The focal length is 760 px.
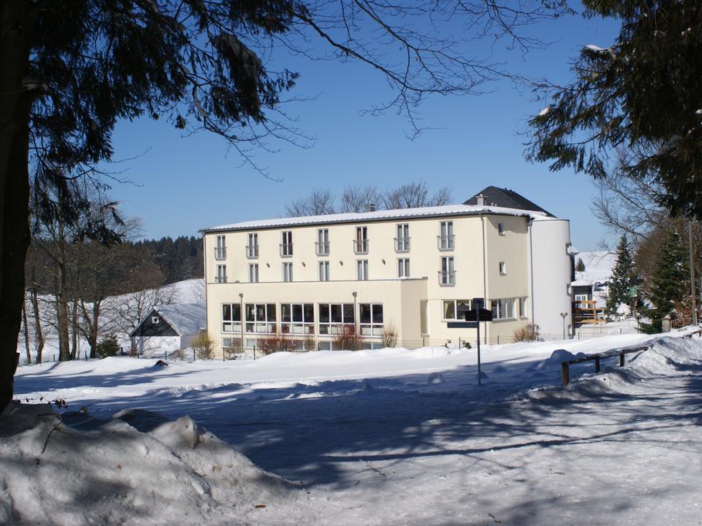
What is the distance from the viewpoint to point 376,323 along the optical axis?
45.7 meters

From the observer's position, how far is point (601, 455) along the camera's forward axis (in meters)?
8.19

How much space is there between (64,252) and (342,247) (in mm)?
18750

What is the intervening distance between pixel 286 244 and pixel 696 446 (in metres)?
45.4

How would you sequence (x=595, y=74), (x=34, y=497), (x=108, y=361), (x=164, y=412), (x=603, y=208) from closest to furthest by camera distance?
(x=34, y=497)
(x=595, y=74)
(x=164, y=412)
(x=108, y=361)
(x=603, y=208)

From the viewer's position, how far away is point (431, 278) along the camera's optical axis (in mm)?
47433

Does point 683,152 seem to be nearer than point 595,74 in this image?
Yes

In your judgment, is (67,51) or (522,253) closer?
(67,51)

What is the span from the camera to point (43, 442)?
561 cm

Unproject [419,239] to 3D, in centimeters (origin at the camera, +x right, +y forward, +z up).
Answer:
(432, 4785, 146)

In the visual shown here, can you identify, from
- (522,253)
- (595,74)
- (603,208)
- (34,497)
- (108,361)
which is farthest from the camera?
(522,253)

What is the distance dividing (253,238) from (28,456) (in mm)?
49405

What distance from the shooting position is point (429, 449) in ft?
27.5

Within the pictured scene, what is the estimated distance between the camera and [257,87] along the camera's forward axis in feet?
30.5

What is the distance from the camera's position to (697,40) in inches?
332

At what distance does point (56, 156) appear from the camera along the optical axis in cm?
981

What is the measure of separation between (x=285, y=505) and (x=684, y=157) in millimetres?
5861

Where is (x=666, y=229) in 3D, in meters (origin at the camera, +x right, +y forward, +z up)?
(18.45, 44.08, 1.94)

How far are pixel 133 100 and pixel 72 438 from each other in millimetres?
5018

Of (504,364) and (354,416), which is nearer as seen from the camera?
(354,416)

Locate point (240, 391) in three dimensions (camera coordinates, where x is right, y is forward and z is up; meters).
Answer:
(-2.65, 18.27, -3.10)

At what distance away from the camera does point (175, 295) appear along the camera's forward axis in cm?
6911

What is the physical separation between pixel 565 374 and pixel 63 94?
1059 centimetres
